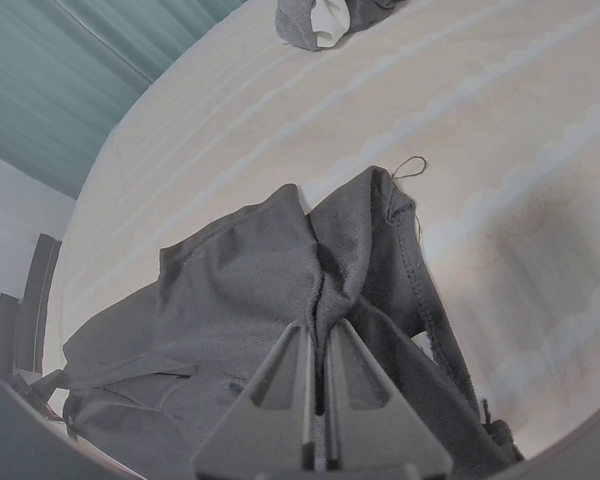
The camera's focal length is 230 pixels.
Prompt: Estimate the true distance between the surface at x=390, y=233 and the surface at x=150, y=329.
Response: Looks like 22.1 centimeters.

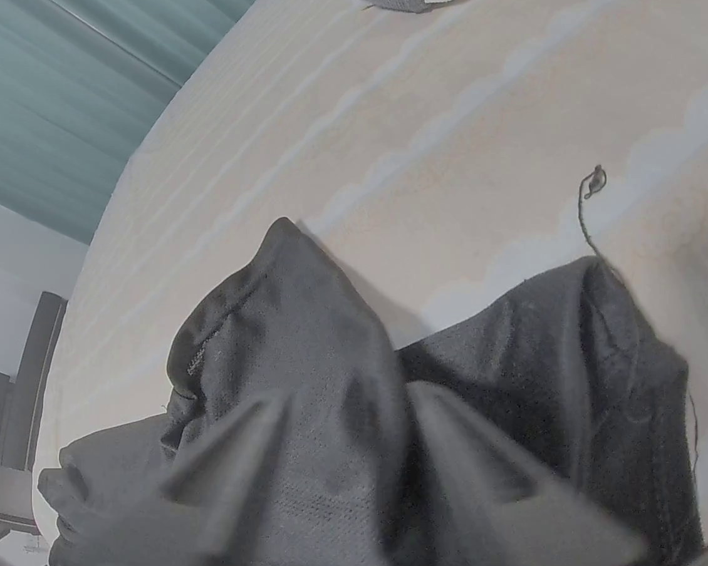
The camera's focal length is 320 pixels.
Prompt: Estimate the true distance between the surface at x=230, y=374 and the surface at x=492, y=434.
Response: Looks like 13.4 centimeters.

